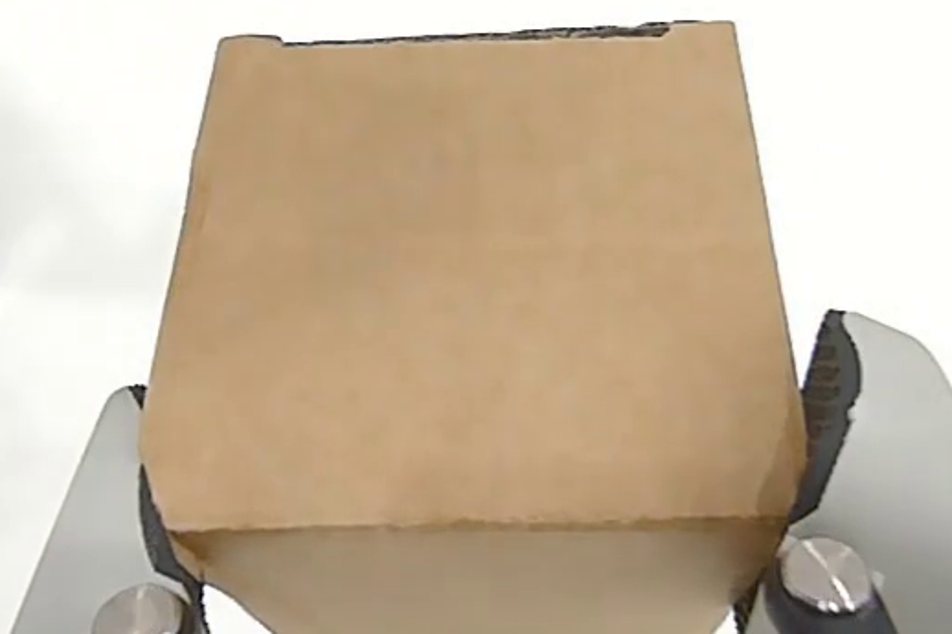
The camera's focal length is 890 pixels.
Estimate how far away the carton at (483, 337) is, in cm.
10.9
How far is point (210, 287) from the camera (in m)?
0.113
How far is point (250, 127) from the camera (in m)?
0.125
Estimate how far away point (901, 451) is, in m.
0.091
